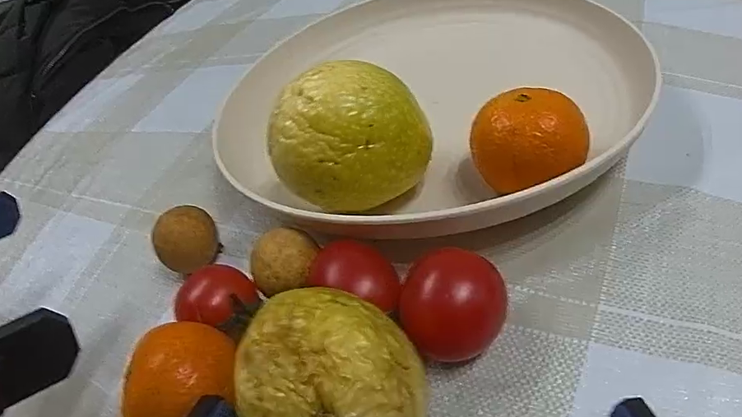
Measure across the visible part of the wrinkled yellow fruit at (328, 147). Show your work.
Real size ≈ 5.7 cm
Edges: (277, 177), (415, 98)
Size in the image = √((415 − 277)² + (177 − 98)²) = 159 px
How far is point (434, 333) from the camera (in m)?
0.14
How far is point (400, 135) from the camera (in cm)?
16.9
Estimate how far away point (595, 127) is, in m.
0.20
